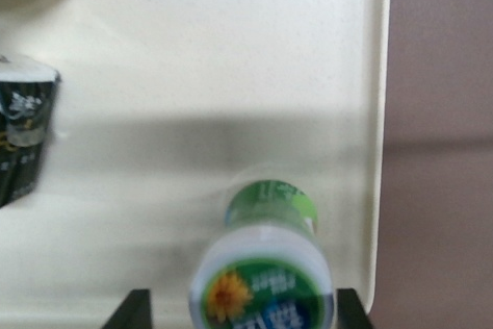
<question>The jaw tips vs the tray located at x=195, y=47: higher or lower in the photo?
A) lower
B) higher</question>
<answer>A) lower</answer>
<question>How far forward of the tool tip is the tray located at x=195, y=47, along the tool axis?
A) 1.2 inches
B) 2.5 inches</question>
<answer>B) 2.5 inches</answer>
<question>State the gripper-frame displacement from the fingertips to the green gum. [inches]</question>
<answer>right: 0.3 inches, up: 0.2 inches and back: 0.3 inches</answer>
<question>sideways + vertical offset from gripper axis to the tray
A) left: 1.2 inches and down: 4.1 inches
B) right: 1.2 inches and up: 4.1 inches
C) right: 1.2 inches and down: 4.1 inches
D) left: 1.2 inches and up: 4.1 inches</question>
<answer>D) left: 1.2 inches and up: 4.1 inches</answer>
